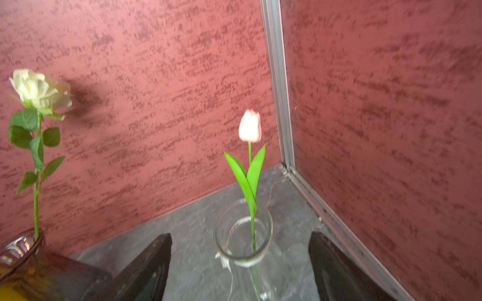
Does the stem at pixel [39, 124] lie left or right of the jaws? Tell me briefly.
In this image, the stem at pixel [39, 124] sits on the gripper's left.
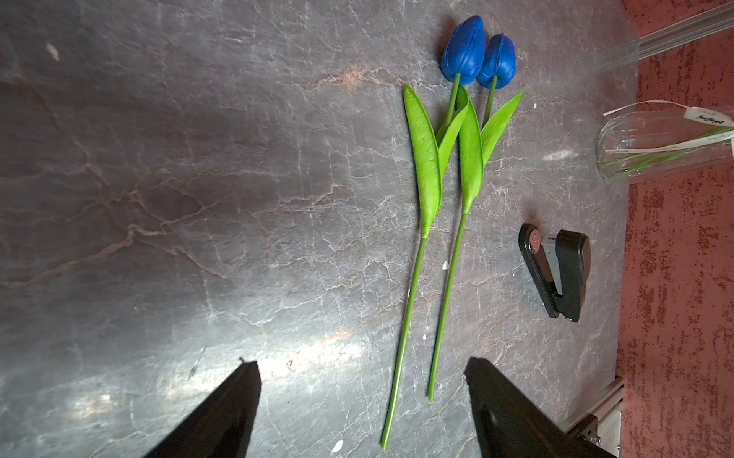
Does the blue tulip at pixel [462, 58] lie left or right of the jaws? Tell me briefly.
In this image, the blue tulip at pixel [462, 58] sits on the gripper's right.
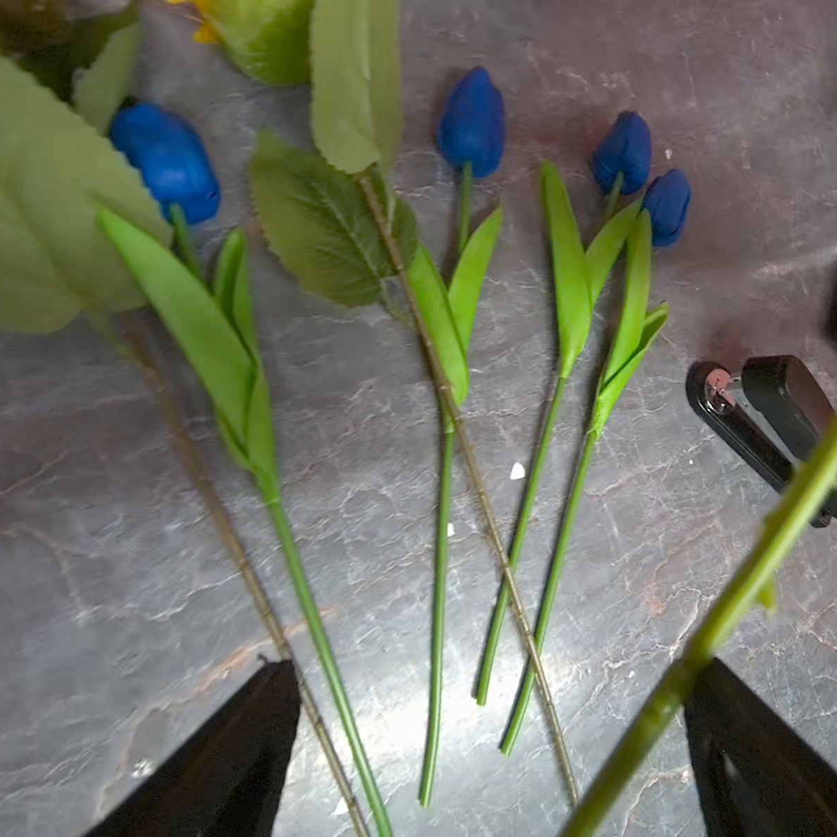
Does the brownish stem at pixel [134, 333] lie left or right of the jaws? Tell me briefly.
In this image, the brownish stem at pixel [134, 333] sits on the gripper's left.
